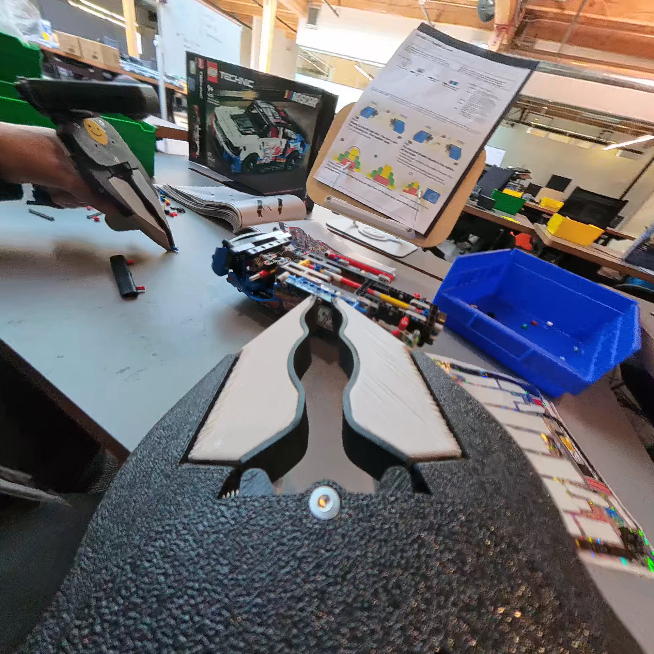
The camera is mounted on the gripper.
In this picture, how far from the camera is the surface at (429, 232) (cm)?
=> approx. 57.4 cm
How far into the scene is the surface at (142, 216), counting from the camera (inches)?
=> approx. 13.7 in
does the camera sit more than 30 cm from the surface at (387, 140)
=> yes
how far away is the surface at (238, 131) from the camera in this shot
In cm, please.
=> approx. 75.3 cm
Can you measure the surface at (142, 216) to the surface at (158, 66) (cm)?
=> approx. 323.5 cm
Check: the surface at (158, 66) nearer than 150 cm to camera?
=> no
